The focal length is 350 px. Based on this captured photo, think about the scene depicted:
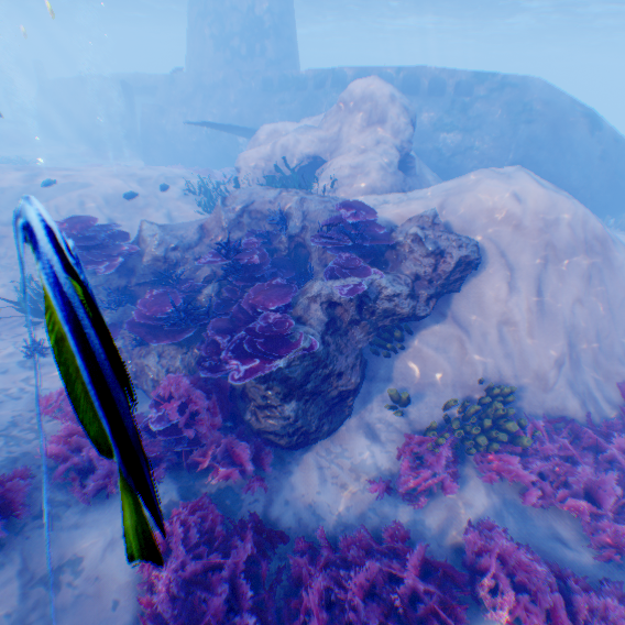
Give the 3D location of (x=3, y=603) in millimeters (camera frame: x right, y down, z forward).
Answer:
(-3242, 3054, 3989)

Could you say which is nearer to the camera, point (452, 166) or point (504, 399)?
point (504, 399)

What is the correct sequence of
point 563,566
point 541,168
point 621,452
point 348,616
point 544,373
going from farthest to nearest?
point 541,168
point 544,373
point 621,452
point 563,566
point 348,616

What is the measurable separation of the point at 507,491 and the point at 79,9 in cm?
6445

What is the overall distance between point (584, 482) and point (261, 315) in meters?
6.11

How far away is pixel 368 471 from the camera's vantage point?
625 centimetres

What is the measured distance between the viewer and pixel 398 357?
7545mm

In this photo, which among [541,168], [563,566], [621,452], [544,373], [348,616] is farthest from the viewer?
[541,168]

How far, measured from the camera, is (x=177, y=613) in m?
4.00

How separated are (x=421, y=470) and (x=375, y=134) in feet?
34.7

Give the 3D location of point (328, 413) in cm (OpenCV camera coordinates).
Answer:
(32, 188, 673)

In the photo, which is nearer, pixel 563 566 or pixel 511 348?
pixel 563 566

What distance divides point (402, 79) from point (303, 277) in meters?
15.2

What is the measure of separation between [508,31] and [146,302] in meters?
56.1

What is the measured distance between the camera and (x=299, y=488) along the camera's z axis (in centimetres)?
590

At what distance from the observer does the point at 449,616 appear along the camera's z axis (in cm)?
437

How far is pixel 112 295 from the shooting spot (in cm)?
793

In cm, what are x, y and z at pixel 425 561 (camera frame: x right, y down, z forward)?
(156, 340, 491)

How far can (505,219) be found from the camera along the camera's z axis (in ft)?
23.8

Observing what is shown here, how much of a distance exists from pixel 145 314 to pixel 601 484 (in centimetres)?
835

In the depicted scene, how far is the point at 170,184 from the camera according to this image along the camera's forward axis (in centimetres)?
1442

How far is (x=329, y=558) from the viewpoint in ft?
15.3

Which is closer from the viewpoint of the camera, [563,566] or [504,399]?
[563,566]
